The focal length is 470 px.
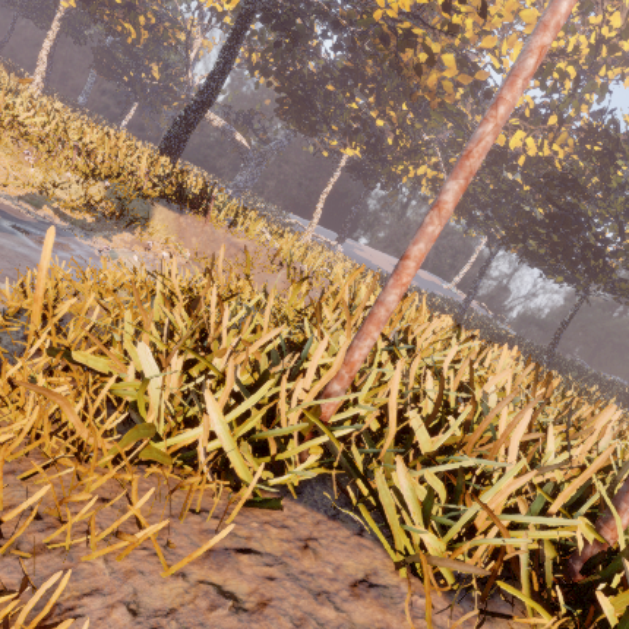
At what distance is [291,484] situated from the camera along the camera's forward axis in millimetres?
3371

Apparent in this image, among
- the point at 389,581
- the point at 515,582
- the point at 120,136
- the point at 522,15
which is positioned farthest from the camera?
the point at 522,15

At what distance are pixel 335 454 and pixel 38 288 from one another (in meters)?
2.94

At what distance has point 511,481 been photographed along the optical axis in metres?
2.98

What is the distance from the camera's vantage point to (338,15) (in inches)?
1073

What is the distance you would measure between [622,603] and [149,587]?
257cm

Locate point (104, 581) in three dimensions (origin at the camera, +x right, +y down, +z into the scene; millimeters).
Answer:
(-951, 1220, 2103)

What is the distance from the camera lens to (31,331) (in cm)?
428

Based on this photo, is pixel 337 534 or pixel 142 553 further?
pixel 337 534

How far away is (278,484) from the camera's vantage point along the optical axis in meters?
3.51

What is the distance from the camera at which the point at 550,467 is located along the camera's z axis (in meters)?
2.98

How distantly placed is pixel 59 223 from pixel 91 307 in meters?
8.29

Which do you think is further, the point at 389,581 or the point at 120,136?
the point at 120,136

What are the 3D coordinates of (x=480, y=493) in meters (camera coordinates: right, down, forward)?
(1.26, 1.37, 3.42)

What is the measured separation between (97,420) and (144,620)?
1695mm

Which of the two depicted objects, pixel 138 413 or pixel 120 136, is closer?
pixel 138 413

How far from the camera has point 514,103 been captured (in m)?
3.20

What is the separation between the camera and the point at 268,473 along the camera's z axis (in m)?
3.26

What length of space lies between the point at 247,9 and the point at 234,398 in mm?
27235

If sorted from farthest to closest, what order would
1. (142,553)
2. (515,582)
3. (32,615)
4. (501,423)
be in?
(501,423) > (515,582) > (142,553) > (32,615)

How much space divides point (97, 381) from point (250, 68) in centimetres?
5868

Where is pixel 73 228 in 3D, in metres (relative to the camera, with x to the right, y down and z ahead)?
(-5.73, -1.99, 11.63)

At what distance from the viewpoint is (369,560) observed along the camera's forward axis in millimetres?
2926
